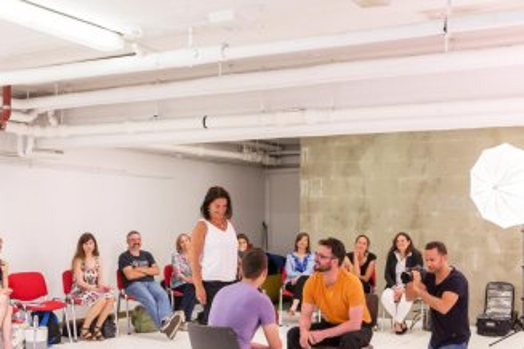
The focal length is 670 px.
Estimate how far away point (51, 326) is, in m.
6.570
